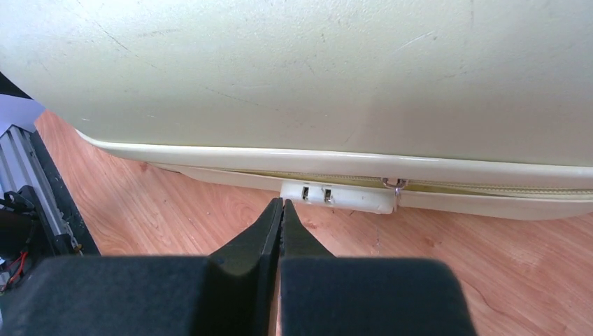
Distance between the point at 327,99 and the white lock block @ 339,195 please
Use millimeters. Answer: 93 mm
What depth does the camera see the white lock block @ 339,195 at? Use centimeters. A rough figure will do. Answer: 19 cm
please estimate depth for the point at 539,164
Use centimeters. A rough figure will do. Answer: 11 cm
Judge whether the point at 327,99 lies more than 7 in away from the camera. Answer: Nope
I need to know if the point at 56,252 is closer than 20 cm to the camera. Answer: Nope
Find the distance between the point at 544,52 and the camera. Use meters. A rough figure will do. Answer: 0.08 m
